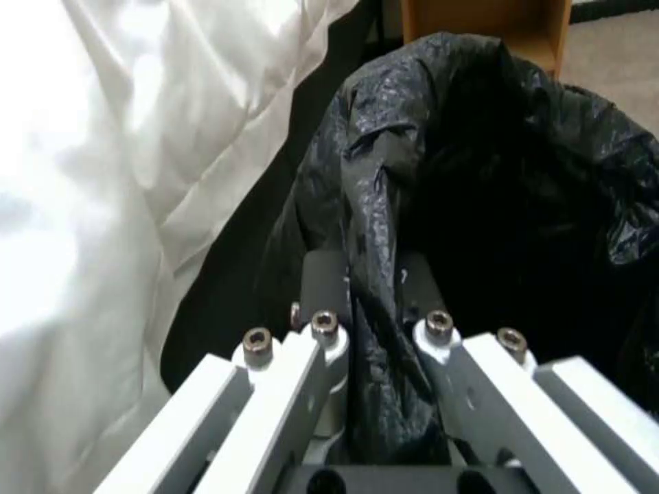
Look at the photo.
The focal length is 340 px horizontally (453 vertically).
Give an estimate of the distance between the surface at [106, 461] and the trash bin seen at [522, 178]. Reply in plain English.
A straight line from the surface at [106, 461] to the trash bin seen at [522, 178] would be 22.4 cm long.
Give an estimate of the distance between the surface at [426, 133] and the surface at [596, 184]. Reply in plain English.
A straight line from the surface at [426, 133] to the surface at [596, 184] would be 10.5 cm long.
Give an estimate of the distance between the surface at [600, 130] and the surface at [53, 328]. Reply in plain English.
A straight line from the surface at [600, 130] to the surface at [53, 328] would be 23.6 cm long.
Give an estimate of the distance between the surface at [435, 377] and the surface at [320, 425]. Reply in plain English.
A straight line from the surface at [435, 377] to the surface at [320, 425] would be 3.4 cm long.
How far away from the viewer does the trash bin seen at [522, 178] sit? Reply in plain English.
The picture puts the trash bin seen at [522, 178] at a depth of 17.4 cm.
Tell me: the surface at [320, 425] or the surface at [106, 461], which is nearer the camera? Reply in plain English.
Checking the surface at [320, 425] against the surface at [106, 461], the one with less depth is the surface at [320, 425].
